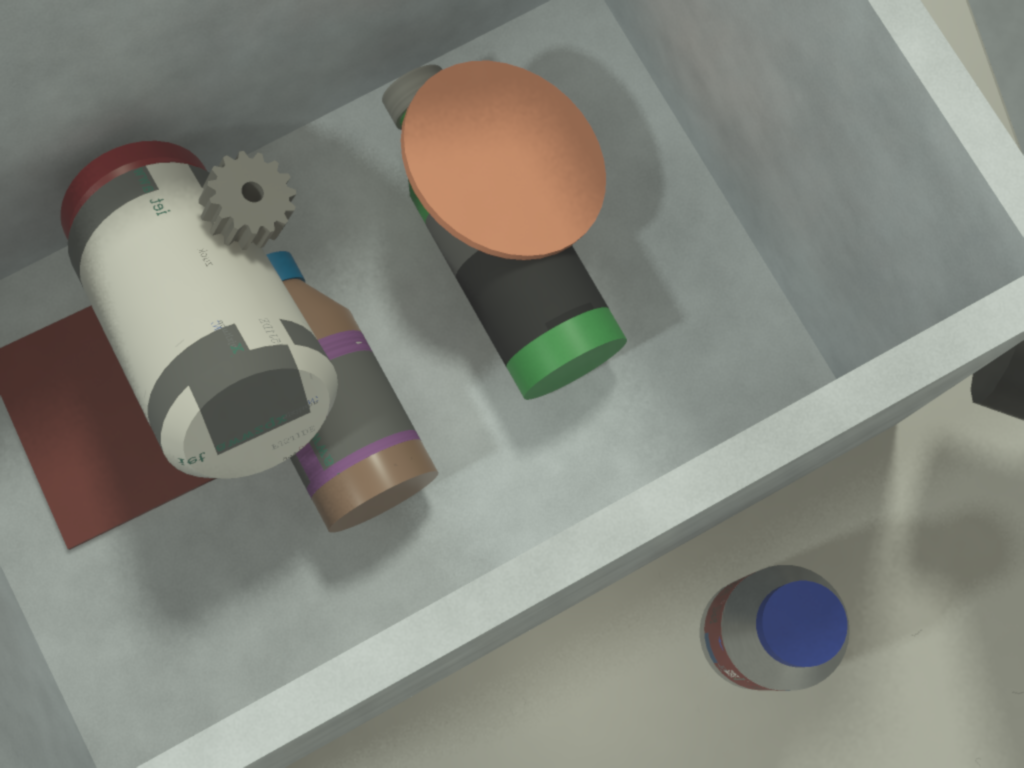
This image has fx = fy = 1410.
The jar located at x=194, y=316 appears at a camera distance of 497 millimeters.
Between the coaster located at x=503, y=160 and the bottle located at x=775, y=630, the one closer to the camera is the bottle.
From where the picture was taken, the gear located at x=247, y=200 is about 533 millimeters away.
The jar located at x=194, y=316 and the bottle located at x=775, y=630 sit about 232 millimeters from each other.
